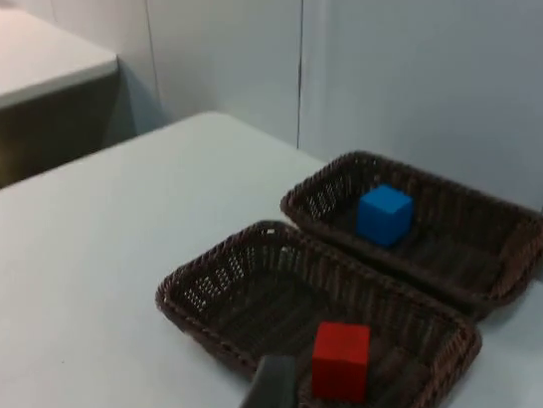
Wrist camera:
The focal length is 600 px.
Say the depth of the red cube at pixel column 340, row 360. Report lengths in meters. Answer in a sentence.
In this image, the depth of the red cube at pixel column 340, row 360 is roughly 0.536 m.
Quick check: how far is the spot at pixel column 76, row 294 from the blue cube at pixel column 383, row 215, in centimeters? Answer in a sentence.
The vector from the spot at pixel column 76, row 294 to the blue cube at pixel column 383, row 215 has a length of 37.3 cm.
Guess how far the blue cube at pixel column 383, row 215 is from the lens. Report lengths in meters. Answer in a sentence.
The blue cube at pixel column 383, row 215 is at a depth of 0.725 m.
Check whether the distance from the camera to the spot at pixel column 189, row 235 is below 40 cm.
no
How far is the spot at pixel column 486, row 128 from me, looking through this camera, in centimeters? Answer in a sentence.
The distance between the lens and the spot at pixel column 486, row 128 is 73.3 cm.
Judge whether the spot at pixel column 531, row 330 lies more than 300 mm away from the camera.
yes
